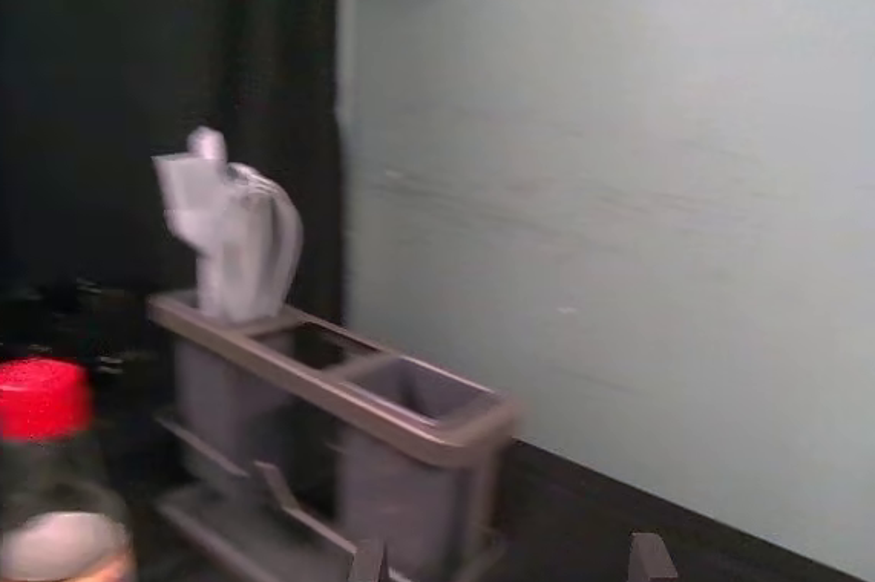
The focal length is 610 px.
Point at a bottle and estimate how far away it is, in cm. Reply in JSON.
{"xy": [62, 539], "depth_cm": 24.8}
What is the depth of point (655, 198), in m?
0.743
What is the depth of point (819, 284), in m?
0.668
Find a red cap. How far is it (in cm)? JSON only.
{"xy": [34, 397], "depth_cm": 22.6}
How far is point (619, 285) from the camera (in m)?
0.795
